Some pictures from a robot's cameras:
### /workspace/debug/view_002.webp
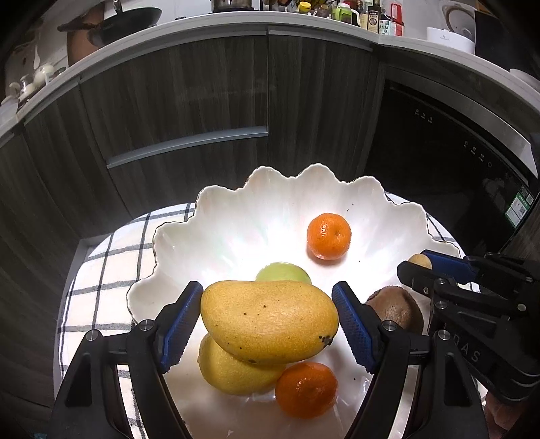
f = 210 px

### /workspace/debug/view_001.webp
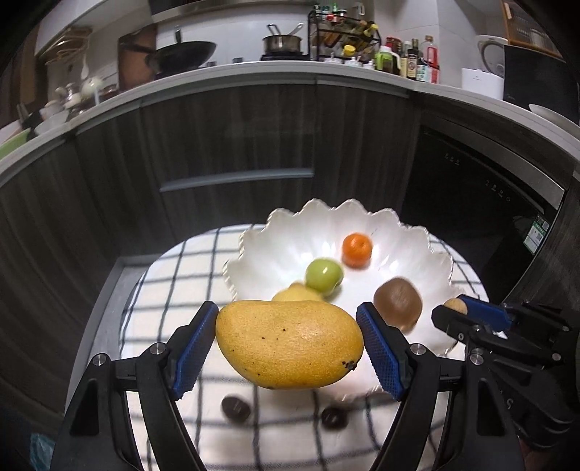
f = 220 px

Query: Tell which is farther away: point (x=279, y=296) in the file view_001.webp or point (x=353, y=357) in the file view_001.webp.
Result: Point (x=279, y=296) in the file view_001.webp is further.
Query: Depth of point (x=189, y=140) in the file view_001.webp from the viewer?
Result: Approximately 64.8 centimetres.
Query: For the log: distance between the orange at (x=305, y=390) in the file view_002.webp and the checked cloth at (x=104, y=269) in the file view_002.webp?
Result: Roughly 27.0 centimetres.
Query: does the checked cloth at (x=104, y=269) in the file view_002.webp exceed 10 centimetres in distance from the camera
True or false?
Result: True.
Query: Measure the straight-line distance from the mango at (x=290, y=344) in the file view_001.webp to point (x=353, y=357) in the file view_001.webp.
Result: Around 3.0 centimetres, point to point.
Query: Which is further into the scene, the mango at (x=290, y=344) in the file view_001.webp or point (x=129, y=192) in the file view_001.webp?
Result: Point (x=129, y=192) in the file view_001.webp is farther.
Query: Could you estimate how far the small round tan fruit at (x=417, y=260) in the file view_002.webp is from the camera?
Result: The small round tan fruit at (x=417, y=260) in the file view_002.webp sits about 13.0 centimetres away.
